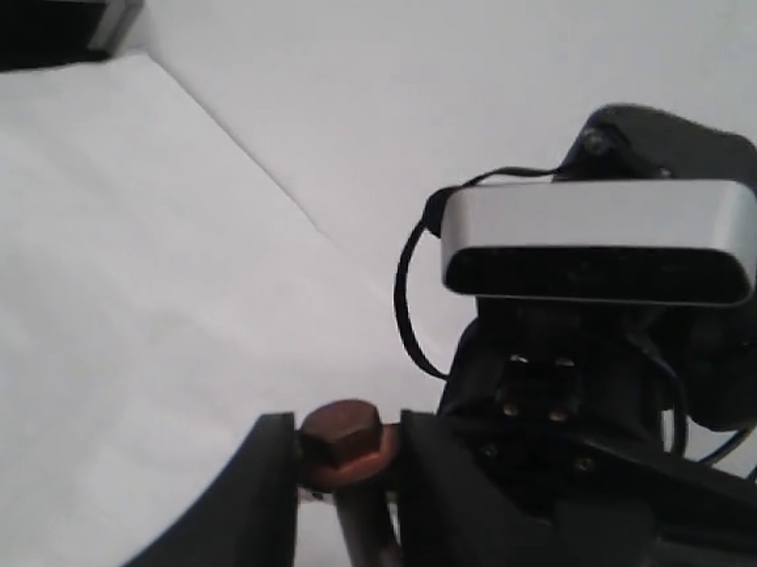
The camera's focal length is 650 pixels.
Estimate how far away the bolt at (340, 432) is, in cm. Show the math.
True size ≈ 1.4 cm
Endpoints: (302, 448), (379, 417)
Size in the image = sqrt((379 - 302)^2 + (448 - 417)^2) = 83 px
Depth = focal length * true size / size in the image = 650 * 1.4 / 83 = 11.0 cm
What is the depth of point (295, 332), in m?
0.65
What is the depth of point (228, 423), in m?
0.52
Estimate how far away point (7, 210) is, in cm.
51.2
